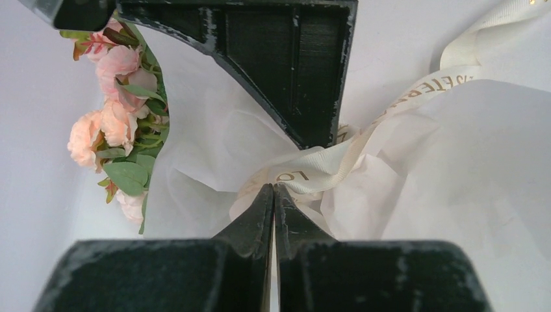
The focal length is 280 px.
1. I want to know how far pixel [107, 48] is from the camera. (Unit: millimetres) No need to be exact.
281 mm.
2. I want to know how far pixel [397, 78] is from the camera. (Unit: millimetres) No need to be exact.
223 mm.
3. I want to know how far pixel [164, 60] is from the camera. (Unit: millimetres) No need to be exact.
194 mm.
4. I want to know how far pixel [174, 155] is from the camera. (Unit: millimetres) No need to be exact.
219 mm.
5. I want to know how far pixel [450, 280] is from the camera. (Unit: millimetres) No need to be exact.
30 mm.
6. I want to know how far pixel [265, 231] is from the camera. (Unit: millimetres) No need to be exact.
86 mm.
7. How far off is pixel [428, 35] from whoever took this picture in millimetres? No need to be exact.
214 mm.
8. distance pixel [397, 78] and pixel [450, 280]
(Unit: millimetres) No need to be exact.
222 mm.
